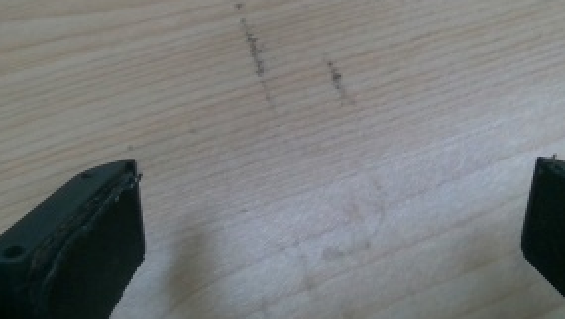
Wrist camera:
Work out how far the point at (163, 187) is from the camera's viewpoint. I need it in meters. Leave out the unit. 0.12
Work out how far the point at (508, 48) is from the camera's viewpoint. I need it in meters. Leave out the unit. 0.13
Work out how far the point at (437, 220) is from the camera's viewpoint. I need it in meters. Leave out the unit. 0.11
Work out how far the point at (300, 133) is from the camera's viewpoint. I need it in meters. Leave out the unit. 0.12
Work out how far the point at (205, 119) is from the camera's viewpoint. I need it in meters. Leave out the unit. 0.13
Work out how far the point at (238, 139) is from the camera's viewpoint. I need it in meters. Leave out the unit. 0.12
